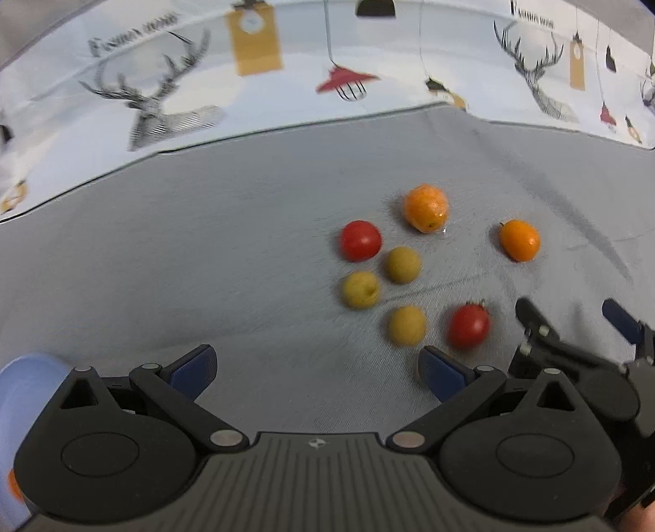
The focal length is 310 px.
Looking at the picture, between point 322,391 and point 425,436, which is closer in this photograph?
point 425,436

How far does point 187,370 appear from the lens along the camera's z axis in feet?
0.339

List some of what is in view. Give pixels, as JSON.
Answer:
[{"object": "pale blue bowl", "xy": [25, 394]}]

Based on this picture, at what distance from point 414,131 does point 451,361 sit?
0.265 metres

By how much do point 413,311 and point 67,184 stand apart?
0.398 m

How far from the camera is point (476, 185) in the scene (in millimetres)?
276

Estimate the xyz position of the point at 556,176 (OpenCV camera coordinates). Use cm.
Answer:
(28.4, -11.3, 29.5)

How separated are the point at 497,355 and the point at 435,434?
17.7 centimetres

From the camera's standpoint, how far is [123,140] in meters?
0.298

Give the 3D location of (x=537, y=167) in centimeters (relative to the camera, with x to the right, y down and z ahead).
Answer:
(25.3, -11.9, 29.6)

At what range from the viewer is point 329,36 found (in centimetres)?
33.3

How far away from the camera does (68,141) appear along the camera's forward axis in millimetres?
295

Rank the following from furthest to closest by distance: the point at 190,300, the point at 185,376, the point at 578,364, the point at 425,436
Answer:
the point at 190,300, the point at 578,364, the point at 185,376, the point at 425,436

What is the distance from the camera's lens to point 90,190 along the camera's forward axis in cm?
25.8

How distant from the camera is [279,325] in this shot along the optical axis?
8.28 inches

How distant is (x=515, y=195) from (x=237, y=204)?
27.5 centimetres

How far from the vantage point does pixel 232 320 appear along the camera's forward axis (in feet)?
0.690

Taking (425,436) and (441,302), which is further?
(441,302)
